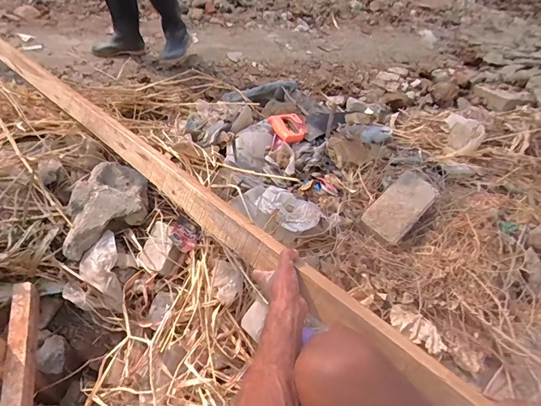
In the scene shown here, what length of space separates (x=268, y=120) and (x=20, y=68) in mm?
865

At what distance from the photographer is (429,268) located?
2.887 feet

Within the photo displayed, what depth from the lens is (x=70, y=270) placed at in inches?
31.69

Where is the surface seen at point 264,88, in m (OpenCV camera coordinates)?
(-0.027, -0.428, 1.306)

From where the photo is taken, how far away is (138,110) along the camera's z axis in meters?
1.293

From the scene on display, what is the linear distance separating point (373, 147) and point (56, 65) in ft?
4.647

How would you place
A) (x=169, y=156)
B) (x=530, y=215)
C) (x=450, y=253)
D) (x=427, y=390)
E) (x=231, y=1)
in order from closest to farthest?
(x=427, y=390), (x=450, y=253), (x=169, y=156), (x=530, y=215), (x=231, y=1)

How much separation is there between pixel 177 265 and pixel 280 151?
1.474 ft

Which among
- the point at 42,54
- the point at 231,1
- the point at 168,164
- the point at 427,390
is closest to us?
the point at 427,390

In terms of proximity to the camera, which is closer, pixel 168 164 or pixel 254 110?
pixel 168 164

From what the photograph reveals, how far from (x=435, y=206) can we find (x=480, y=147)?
384mm

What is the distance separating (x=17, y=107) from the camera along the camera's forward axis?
2.932ft

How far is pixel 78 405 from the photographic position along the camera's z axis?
2.775 feet

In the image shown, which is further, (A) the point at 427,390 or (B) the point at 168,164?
(B) the point at 168,164

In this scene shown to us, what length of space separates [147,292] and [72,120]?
1.879ft

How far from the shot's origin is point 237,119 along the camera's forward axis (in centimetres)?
112.7

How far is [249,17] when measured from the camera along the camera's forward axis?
2114 millimetres

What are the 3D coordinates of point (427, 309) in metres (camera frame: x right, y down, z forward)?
(0.359, 0.246, 0.842)

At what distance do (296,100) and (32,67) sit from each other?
88.9cm

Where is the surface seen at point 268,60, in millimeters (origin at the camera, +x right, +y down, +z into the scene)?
(-17, -739, 1820)

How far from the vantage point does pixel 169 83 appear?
4.447ft

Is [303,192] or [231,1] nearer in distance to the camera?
[303,192]

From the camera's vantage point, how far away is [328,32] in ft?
7.486
